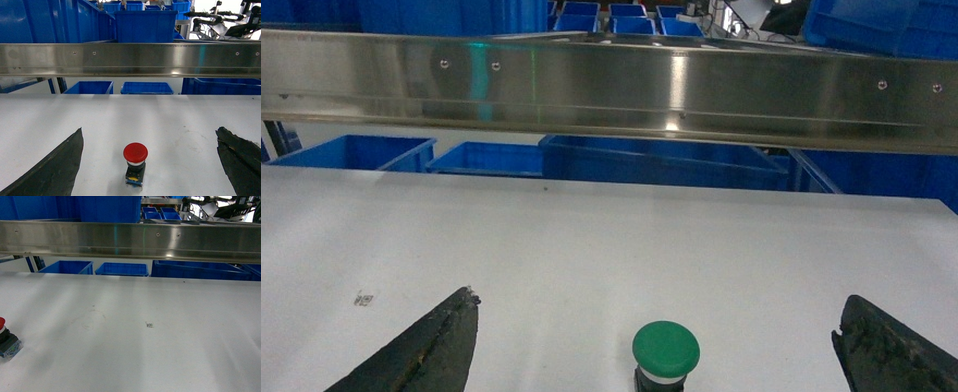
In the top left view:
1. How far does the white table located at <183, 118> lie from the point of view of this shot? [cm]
46 cm
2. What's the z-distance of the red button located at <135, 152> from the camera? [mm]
259 mm
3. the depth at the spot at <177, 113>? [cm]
48 cm
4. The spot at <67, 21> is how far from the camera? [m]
0.47 m
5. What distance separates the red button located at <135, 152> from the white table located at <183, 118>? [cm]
24 cm
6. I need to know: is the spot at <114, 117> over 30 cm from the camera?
yes
